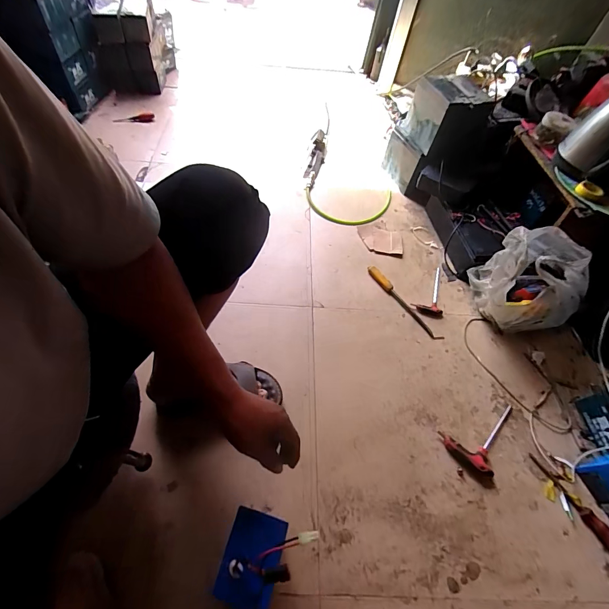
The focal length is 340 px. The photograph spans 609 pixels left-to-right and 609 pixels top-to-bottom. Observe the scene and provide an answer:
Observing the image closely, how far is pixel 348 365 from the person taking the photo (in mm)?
866

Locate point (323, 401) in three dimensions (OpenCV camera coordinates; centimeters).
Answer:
(4.0, 22.4, 81.1)

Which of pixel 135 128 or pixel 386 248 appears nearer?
pixel 386 248

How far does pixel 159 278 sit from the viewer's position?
375 mm

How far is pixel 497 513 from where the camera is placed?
73.6 cm

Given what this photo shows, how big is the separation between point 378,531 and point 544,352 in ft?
2.152

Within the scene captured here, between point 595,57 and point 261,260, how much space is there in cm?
123.7

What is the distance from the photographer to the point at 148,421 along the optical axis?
70.3 centimetres

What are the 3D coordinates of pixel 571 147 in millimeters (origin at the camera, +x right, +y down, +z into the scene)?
(705, -422, 926)

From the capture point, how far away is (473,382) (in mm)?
891

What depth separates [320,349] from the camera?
0.880m

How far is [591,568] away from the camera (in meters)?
0.715

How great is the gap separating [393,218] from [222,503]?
0.966 meters

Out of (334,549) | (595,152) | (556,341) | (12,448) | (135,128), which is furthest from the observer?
(135,128)

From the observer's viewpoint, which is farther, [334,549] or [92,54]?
[92,54]

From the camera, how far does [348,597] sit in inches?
24.99

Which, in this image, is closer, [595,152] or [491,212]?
[595,152]

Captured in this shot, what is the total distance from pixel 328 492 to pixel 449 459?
0.921 feet

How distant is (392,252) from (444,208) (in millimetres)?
248

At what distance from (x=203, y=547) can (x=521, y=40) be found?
190.1cm

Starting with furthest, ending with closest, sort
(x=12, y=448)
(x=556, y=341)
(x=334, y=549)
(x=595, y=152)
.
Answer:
(x=556, y=341)
(x=595, y=152)
(x=334, y=549)
(x=12, y=448)

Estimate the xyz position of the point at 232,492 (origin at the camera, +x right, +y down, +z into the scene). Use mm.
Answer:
(-150, 381, 701)

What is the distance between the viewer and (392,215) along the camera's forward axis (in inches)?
46.13
